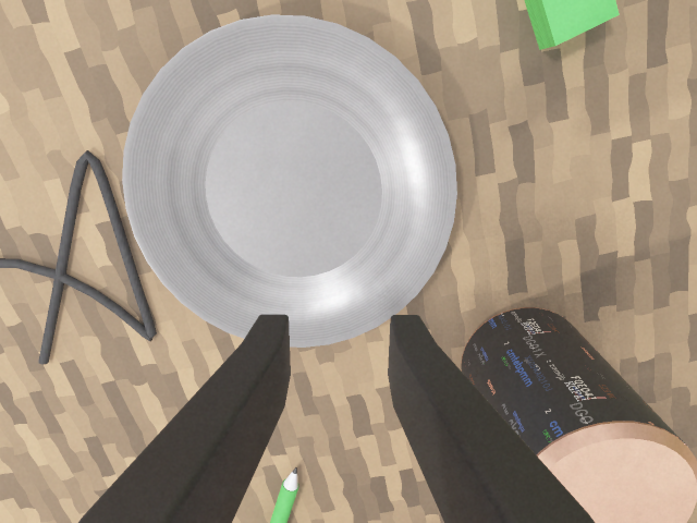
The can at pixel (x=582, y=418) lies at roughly 181 millimeters from the camera.
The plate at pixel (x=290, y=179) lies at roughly 248 millimeters from the camera.
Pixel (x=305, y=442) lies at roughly 312 millimeters from the camera.
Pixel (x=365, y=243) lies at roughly 260 millimeters from the camera.
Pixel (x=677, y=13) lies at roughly 223 millimeters from the camera.
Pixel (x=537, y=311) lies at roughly 267 millimeters from the camera.
